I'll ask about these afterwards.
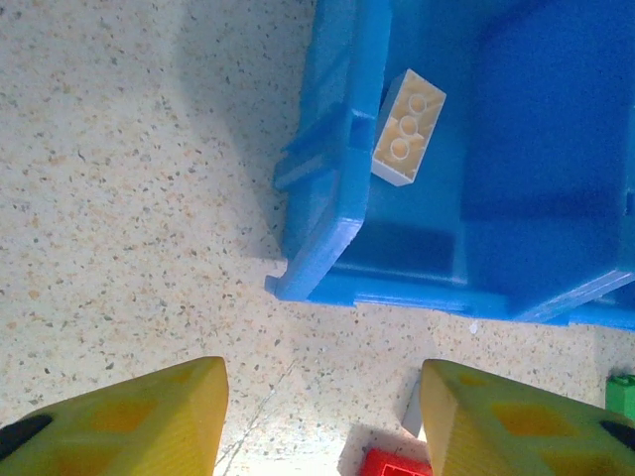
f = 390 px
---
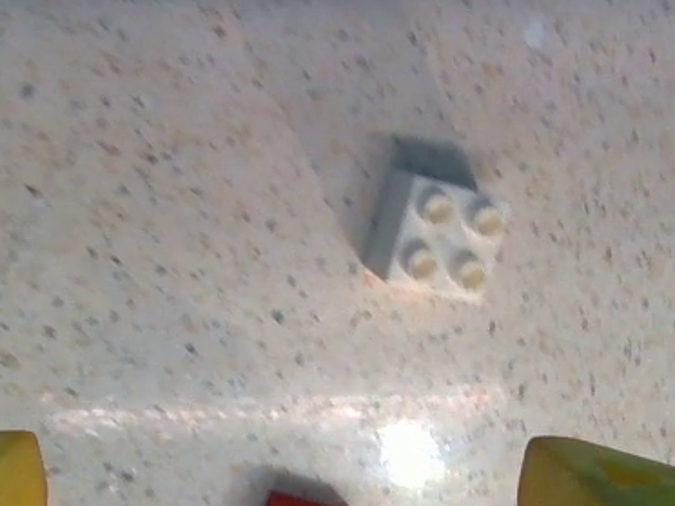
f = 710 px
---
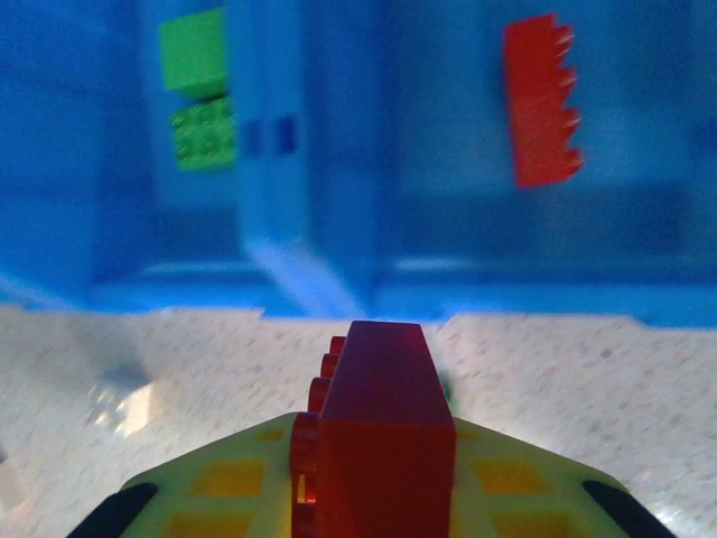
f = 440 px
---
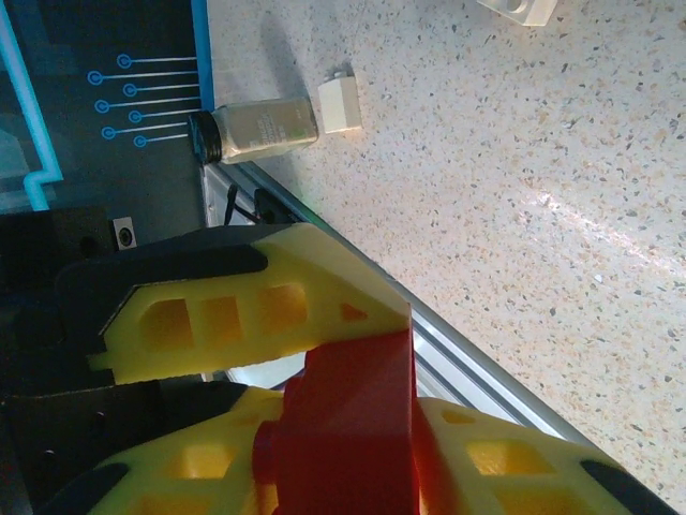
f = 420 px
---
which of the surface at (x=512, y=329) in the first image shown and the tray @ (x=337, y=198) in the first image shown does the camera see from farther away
surface at (x=512, y=329) in the first image shown
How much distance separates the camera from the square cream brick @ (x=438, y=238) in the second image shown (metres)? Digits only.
0.203
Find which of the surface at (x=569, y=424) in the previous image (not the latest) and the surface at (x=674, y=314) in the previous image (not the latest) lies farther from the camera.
surface at (x=569, y=424) in the previous image (not the latest)
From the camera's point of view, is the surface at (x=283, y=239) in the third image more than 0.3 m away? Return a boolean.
false
